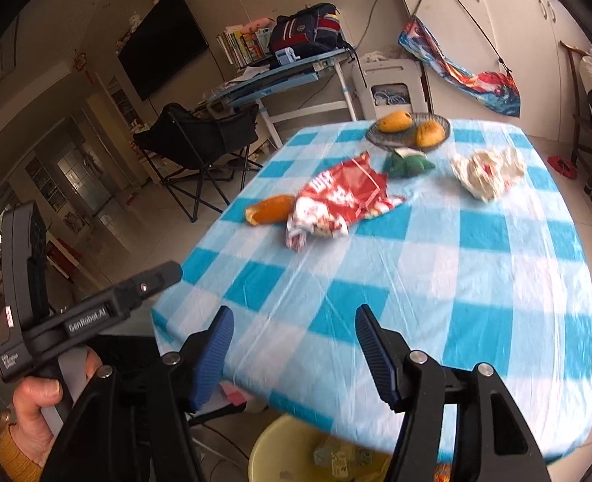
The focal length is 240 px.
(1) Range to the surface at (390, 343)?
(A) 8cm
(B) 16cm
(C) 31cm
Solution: (A)
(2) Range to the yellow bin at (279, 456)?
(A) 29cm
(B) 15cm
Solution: (A)
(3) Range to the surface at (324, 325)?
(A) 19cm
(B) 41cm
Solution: (A)
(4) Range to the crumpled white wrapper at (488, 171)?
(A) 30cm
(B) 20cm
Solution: (B)
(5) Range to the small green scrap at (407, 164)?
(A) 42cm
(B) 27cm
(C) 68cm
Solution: (B)
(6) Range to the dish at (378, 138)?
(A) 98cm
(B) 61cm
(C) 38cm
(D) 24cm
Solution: (C)
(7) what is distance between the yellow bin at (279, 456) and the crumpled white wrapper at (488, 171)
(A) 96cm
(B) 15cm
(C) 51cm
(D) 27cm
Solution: (C)
